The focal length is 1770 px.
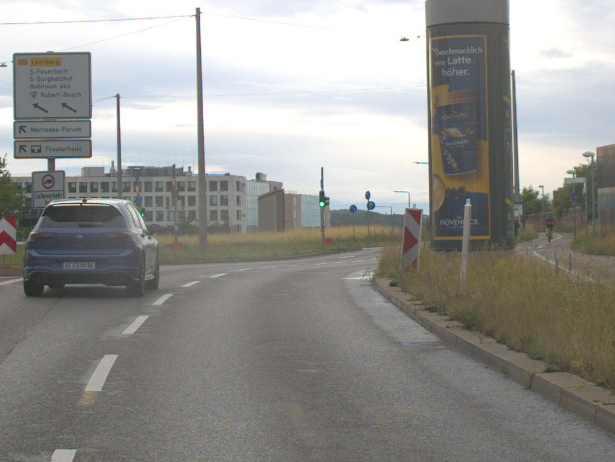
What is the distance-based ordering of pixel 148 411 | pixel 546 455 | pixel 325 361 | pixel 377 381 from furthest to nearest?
pixel 325 361 > pixel 377 381 > pixel 148 411 > pixel 546 455

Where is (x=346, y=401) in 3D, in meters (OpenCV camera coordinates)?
(0.28, 1.25, 13.05)

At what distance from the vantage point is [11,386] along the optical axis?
14.1 meters

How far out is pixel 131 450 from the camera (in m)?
10.5

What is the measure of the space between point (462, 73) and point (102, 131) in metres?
19.6

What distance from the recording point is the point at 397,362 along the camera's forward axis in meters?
16.2

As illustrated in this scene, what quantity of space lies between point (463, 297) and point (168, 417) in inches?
361

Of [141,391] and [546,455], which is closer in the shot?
[546,455]

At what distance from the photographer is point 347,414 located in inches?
483

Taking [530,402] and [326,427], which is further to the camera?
[530,402]

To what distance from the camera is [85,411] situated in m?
12.3

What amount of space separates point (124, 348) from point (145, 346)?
0.71 ft

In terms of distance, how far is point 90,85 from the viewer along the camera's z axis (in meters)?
47.7

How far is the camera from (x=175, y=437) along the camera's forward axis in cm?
1105

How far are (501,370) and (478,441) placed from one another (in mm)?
4160

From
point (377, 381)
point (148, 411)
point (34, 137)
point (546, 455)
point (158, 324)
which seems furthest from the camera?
point (34, 137)

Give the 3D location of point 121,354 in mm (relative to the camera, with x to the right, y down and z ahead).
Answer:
(-1763, 1165, 16753)

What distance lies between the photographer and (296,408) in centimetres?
1262

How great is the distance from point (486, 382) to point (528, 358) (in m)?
0.71

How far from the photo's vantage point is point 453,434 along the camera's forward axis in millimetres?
11347

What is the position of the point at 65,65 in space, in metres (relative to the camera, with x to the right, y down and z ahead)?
(-6.56, -4.46, 47.68)

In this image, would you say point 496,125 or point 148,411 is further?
point 496,125

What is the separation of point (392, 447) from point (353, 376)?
4.33 m
